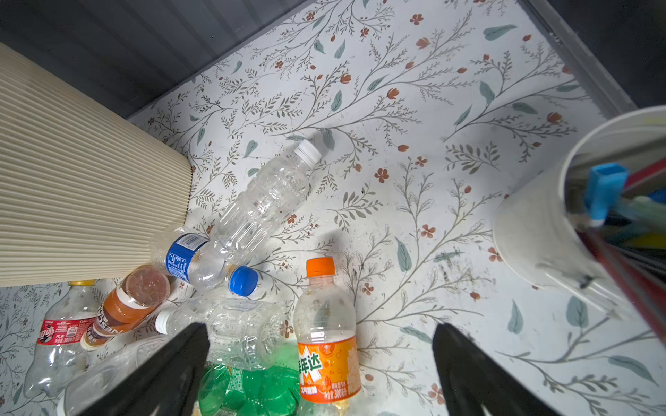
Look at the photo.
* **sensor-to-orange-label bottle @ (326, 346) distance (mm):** 206
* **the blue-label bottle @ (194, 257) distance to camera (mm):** 279
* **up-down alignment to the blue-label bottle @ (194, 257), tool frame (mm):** down by 93
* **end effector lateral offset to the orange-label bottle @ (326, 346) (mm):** right by 7
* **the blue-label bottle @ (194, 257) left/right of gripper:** left
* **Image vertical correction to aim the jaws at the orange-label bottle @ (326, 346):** down
